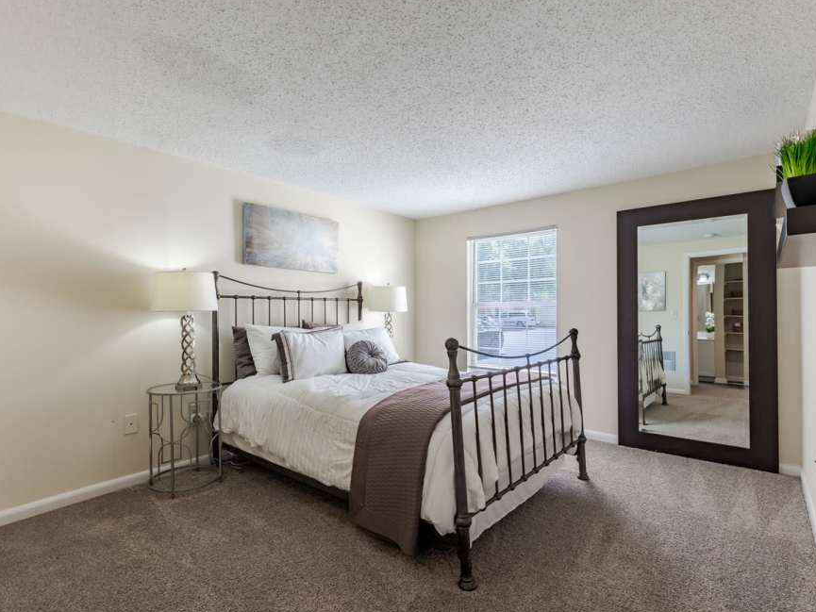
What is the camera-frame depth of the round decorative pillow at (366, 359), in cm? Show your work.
Edge pixels: (345, 358), (386, 358)
True size parallel to the image plane ≈ 32.5 cm
Size in the image = 386 - 345 = 41 px
Focal length ≈ 440 px
Depth = focal length * true size / size in the image = 440 * 32.5 / 41 = 348.8 cm
